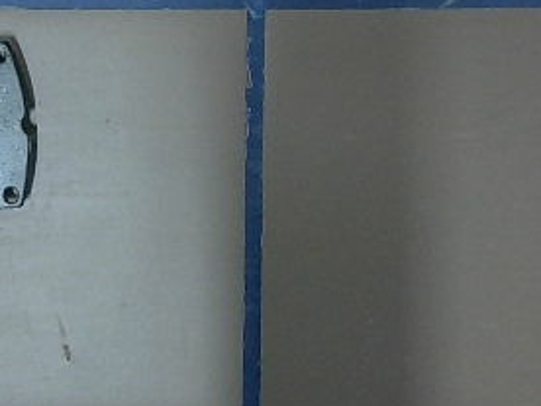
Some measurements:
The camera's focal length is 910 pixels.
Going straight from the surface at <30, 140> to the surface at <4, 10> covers 0.070 m.
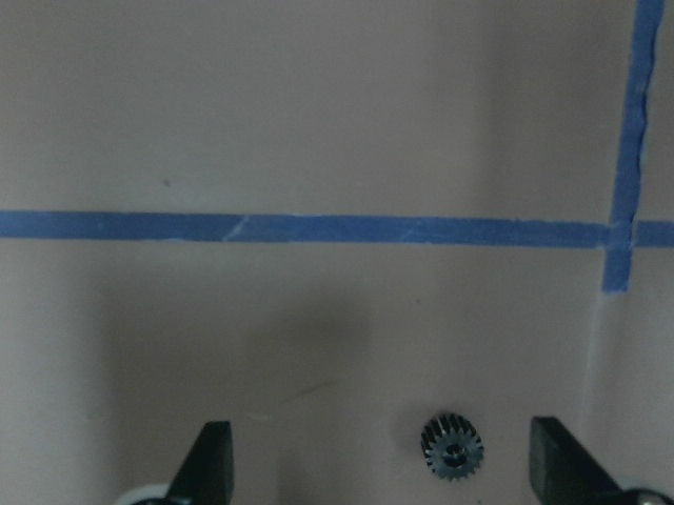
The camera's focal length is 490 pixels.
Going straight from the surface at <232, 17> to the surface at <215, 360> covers 0.118 m.
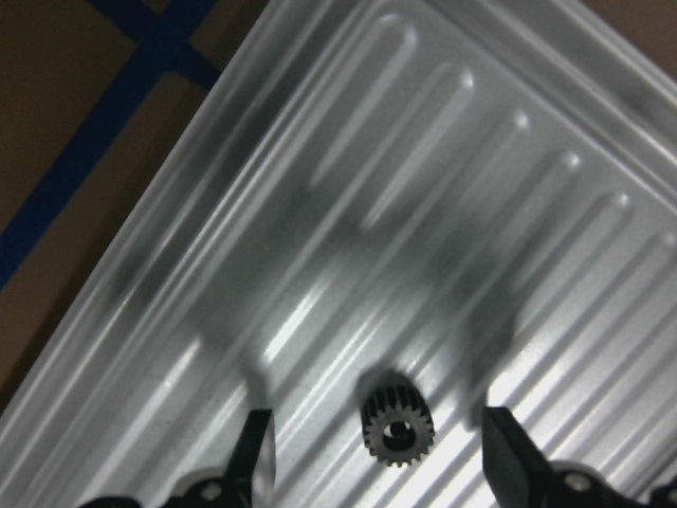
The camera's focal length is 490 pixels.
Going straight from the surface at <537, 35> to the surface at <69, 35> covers 0.129 m.
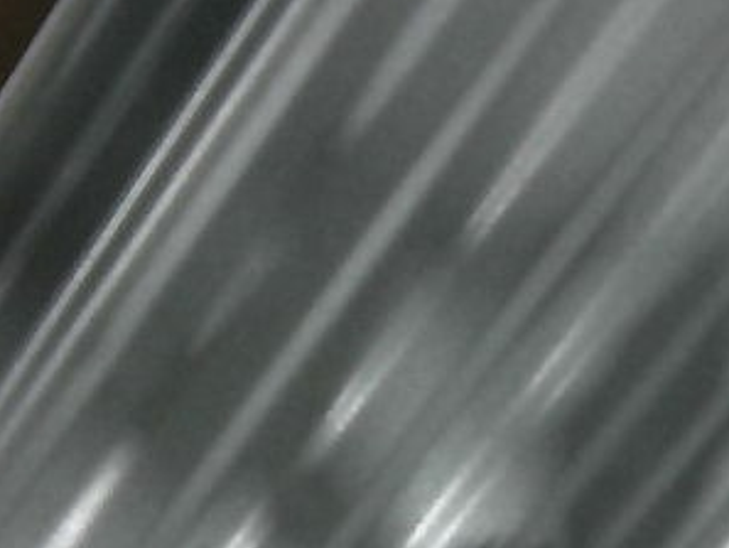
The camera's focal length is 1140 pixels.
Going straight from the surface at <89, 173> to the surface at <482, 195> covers 0.050 m.
